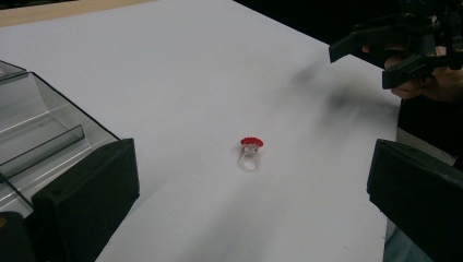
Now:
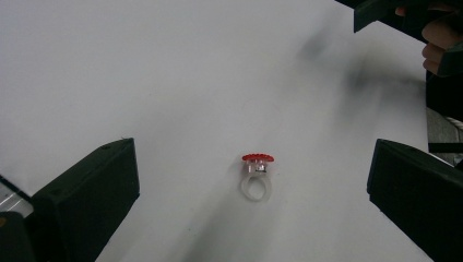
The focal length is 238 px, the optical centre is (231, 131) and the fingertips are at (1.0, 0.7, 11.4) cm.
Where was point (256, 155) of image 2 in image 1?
[250, 139]
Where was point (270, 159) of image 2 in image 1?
[260, 144]
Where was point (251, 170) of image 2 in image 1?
[246, 149]
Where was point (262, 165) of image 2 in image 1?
[255, 146]
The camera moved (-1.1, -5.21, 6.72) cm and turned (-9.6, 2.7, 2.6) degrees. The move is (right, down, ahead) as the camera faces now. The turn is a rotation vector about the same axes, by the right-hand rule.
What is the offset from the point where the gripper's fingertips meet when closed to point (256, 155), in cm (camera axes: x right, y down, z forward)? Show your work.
Match in image 1: (250, 139)
Lens distortion: small
Corrected for the turn = (250, 139) rotated by (9.6, -2.7, -2.6) degrees = (238, 98)
Parallax in y = 98 − 155 = -57 px
Pixels from centre = 98 − 131 = -33 px
Depth = (focal length × move down − pixels from centre × move ahead) ÷ parallax = (238 × (-5.21) − (-33) × 6.72) ÷ (-57) = (-1239.98 − (-221.76)) ÷ (-57) = -1018.22 ÷ (-57) = 17.9 cm
Right of the camera = (x − centre x) × depth ÷ focal length = (256 − 231) × 17.9 ÷ 238 = 1.9 cm
Down from the camera = (y − centre y) × depth ÷ focal length = (155 − 131) × 17.9 ÷ 238 = 1.8 cm
From the fingertips = (right, down, depth) − fingertips = (1.9, 1.8, 17.9) − (1.0, 0.7, 11.4) = (0.9, 1.1, 6.5) cm
Would closing now pinch that exact spot? no
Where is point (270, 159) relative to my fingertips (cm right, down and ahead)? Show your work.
Match in image 1: (260, 144)
Lens distortion: small
Corrected for the turn = (260, 144) rotated by (9.6, -2.7, -2.6) degrees = (248, 103)
Parallax in y = 103 − 159 = -56 px
Pixels from centre = 103 − 131 = -28 px
Depth = (focal length × move down − pixels from centre × move ahead) ÷ parallax = (238 × (-5.21) − (-28) × 6.72) ÷ (-56) = (-1239.98 − (-188.16)) ÷ (-56) = -1051.82 ÷ (-56) = 18.8 cm
Right of the camera = (x − centre x) × depth ÷ focal length = (270 − 231) × 18.8 ÷ 238 = 3.1 cm
Down from the camera = (y − centre y) × depth ÷ focal length = (159 − 131) × 18.8 ÷ 238 = 2.2 cm
From the fingertips = (right, down, depth) − fingertips = (3.1, 2.2, 18.8) − (1.0, 0.7, 11.4) = (2.1, 1.5, 7.4) cm
Would closing now pinch that exact spot? no
